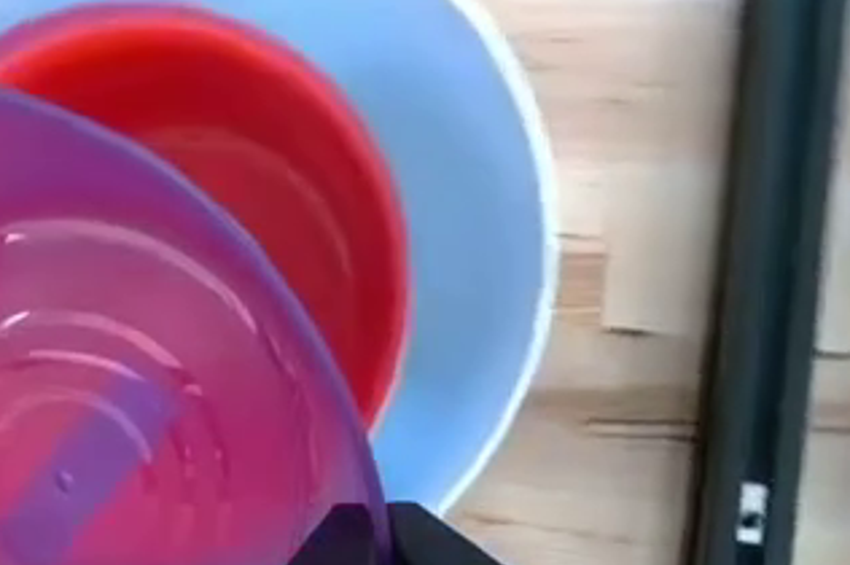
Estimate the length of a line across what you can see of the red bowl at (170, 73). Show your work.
Real span: about 9.7 cm
Opposite edges: (67, 11), (407, 302)
Span in the image = sqrt((407 - 67)^2 + (302 - 11)^2) = 448 px
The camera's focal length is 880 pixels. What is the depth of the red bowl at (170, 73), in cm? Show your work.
Depth = focal length * real span / span in the image = 880 * 9.7 / 448 = 19.1 cm
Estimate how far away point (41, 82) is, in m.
0.19
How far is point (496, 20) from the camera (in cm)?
24.0
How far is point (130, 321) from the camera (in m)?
0.13
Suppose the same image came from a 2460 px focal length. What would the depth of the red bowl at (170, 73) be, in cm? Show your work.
Depth = focal length * real span / span in the image = 2460 * 9.7 / 448 = 53.3 cm
